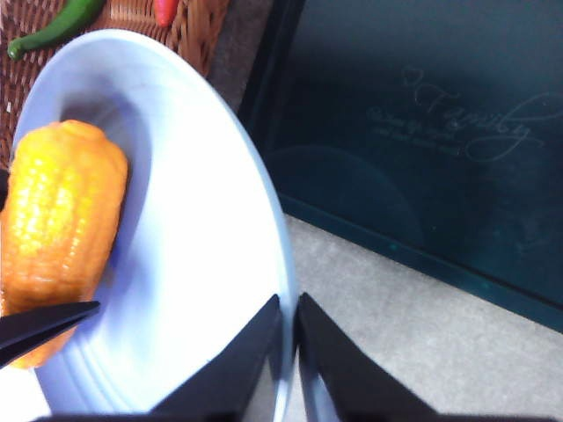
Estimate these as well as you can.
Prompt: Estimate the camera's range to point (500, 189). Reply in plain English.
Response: It's 20.1 cm away.

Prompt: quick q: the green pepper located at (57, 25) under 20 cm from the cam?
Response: nope

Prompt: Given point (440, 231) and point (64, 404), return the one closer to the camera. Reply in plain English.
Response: It's point (64, 404).

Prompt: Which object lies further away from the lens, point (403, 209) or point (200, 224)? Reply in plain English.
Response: Looks like point (403, 209).

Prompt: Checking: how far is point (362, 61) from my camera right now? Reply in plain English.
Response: It's 23.8 cm away.

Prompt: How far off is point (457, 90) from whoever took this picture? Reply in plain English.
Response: Point (457, 90) sits about 21.3 cm away.

